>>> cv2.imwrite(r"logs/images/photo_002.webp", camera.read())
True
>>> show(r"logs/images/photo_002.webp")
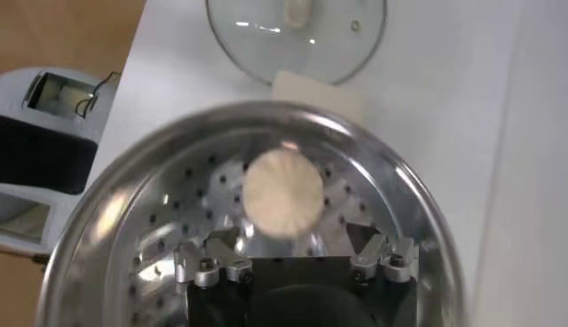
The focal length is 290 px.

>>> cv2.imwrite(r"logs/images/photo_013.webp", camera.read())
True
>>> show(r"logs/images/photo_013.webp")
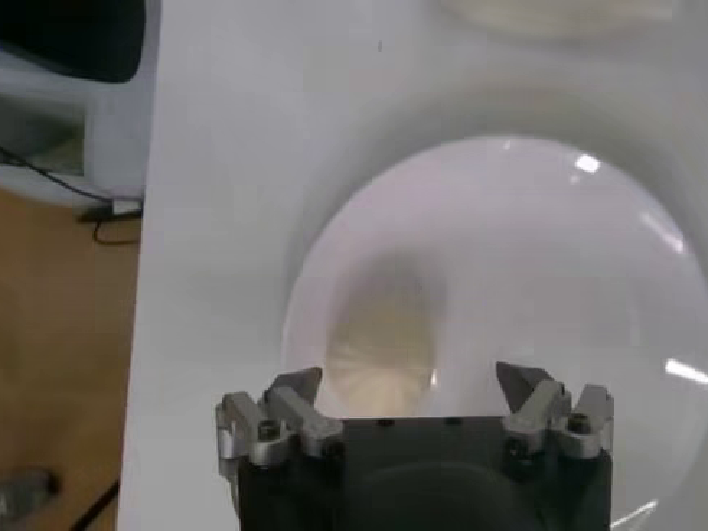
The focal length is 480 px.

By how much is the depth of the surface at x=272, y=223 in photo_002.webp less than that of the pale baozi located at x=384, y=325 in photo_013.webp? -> 3.4 in.
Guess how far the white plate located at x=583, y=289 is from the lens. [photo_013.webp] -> Around 13.5 in.
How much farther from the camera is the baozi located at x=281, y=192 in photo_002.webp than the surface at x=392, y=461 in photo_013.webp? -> 4.5 in.
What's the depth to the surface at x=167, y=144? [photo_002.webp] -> Around 10.1 in.
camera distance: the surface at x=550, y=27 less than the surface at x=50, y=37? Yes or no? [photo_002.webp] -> Yes.
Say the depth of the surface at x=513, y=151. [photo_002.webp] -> Around 18.0 in.
